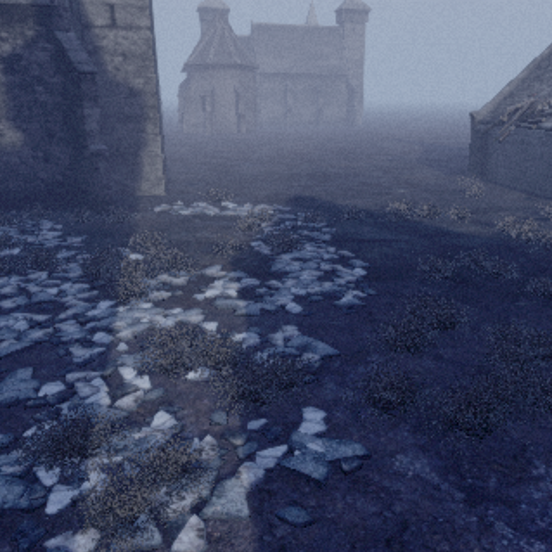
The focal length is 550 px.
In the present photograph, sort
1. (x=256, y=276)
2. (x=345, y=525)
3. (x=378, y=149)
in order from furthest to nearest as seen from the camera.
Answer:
(x=378, y=149), (x=256, y=276), (x=345, y=525)

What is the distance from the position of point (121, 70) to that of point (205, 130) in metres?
41.7

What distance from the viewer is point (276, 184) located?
27.1 metres

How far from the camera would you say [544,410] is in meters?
7.00

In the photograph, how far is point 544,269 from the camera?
13.4 m

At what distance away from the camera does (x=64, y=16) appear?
19820mm

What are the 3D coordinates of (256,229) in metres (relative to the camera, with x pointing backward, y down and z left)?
(-17.41, -1.44, 0.53)

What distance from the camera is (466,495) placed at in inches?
228

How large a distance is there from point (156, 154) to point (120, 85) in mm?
2963

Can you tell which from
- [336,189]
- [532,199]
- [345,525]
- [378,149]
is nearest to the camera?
[345,525]

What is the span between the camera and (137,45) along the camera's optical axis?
74.1 feet

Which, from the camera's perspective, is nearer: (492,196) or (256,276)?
(256,276)

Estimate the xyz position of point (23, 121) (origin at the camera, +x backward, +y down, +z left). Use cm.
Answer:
(-2064, -544, 887)

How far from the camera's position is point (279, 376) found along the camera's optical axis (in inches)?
326

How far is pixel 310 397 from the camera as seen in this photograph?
25.3ft

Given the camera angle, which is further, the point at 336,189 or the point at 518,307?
the point at 336,189

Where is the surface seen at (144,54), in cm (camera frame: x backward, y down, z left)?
(-2271, -876, 511)

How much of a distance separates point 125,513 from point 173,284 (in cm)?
772

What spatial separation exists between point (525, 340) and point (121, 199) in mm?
18458

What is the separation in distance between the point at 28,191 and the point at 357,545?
19.7 m

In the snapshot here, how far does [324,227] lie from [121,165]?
33.8ft

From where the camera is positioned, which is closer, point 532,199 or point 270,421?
point 270,421

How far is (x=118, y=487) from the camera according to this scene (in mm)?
5772
